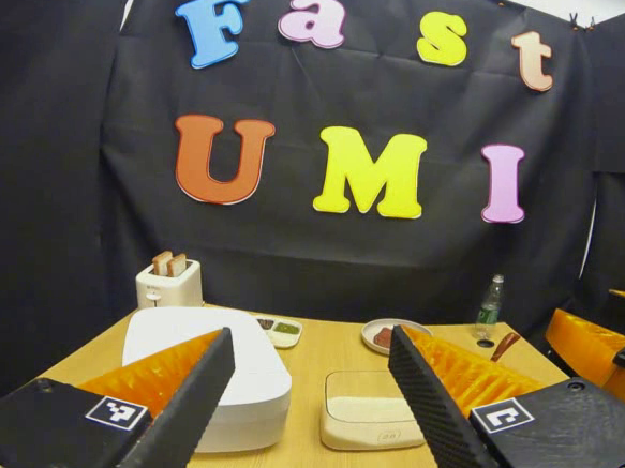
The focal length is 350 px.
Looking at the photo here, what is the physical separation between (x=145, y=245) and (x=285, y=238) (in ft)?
1.50

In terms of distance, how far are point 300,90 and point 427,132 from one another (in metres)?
0.42

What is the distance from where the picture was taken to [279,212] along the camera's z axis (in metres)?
1.02

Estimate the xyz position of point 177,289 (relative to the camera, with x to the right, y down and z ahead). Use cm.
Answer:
(-30.8, 15.4, 73.8)

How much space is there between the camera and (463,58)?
0.90 metres

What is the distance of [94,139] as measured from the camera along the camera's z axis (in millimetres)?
874

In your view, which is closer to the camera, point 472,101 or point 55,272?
point 55,272

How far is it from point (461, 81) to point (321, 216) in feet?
2.21

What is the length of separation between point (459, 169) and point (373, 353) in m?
0.67

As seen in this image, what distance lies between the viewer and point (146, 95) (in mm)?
912

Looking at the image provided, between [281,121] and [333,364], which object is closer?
[333,364]

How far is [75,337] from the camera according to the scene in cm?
88.0

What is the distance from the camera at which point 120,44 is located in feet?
2.81

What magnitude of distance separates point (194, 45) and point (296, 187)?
631 millimetres

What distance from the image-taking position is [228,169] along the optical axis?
98.7cm

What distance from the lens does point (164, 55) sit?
89.2cm

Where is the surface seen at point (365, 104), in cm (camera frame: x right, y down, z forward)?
(16.0, -44.3, 95.9)

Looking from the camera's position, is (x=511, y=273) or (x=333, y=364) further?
(x=511, y=273)

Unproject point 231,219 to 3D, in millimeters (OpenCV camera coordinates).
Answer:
(-245, -47, 1009)

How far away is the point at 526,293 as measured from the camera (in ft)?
3.14

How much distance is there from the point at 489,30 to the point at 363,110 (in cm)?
59.3
